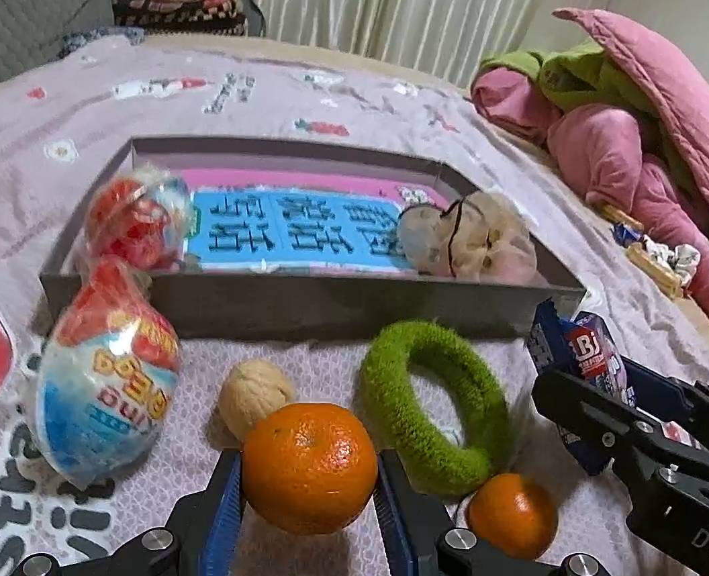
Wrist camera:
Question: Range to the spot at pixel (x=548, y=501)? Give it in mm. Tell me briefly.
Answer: It's about 133mm away.

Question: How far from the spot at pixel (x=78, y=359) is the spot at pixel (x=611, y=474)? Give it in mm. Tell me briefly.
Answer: I'd say 244mm.

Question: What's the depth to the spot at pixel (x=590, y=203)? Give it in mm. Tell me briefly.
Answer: Estimated at 630mm.

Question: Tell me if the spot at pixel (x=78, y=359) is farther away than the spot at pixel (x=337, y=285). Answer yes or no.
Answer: No

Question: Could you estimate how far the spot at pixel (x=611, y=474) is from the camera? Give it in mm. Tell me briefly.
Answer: Close to 172mm.

